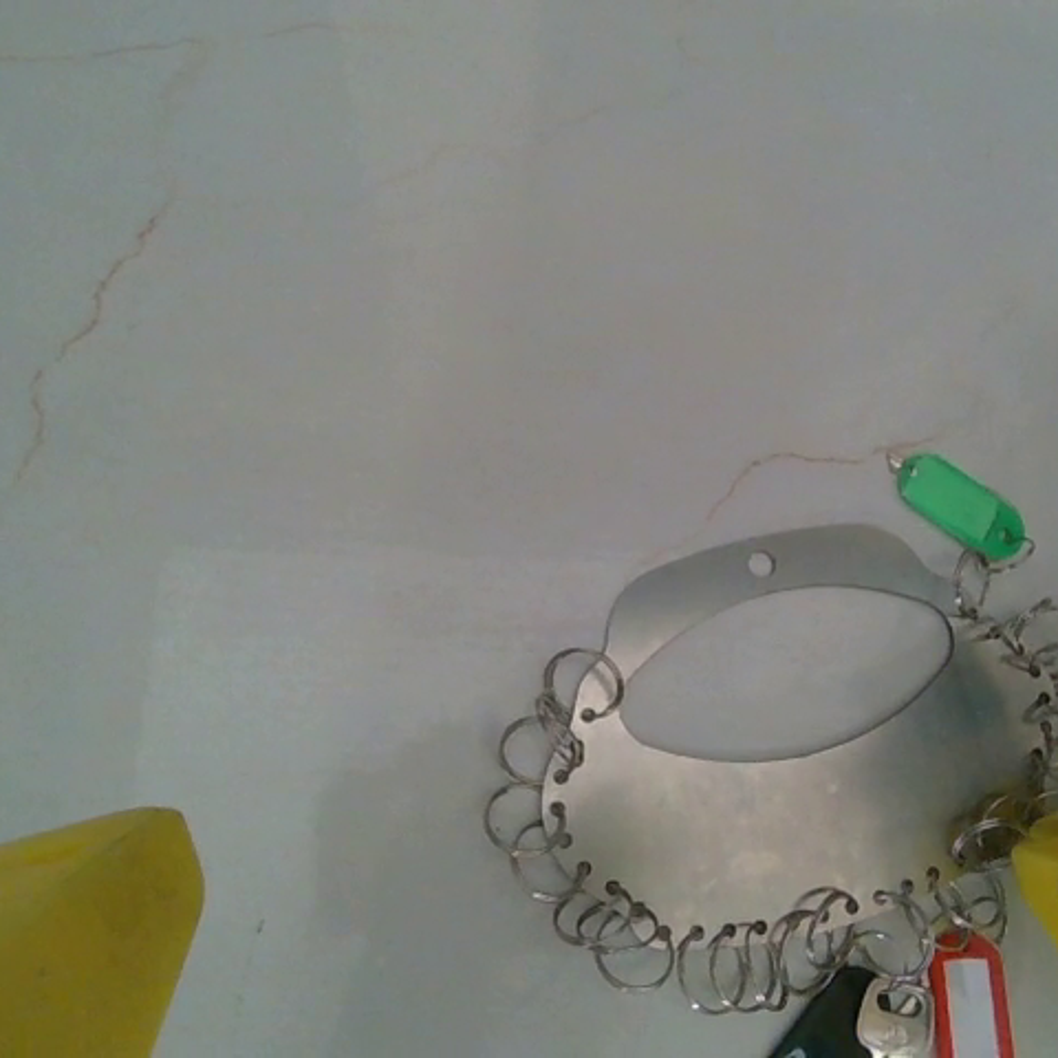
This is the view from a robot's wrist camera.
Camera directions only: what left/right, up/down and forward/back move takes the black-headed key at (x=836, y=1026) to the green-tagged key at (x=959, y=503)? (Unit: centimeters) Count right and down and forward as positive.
(5.3, -15.3, 4.5)

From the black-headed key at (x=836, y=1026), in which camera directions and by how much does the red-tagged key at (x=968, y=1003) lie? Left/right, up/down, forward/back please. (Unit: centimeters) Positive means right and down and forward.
(4.2, -0.2, 0.8)

